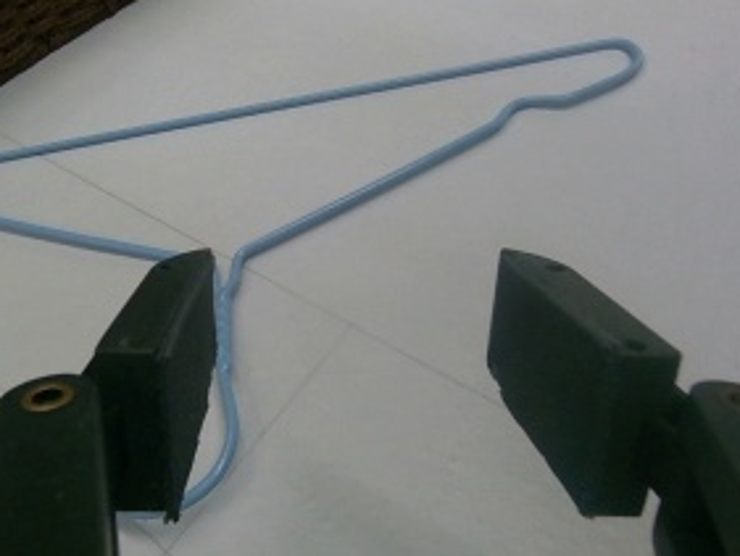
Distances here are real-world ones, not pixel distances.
I'd like to know the distance between point (85,148) and point (43,175).
2.5 centimeters
I'd like to know the distance between point (46,80) and point (530,544).
34.8 centimeters
I'd like to know the distance between point (622,433) and point (364,465).
10.8 centimeters
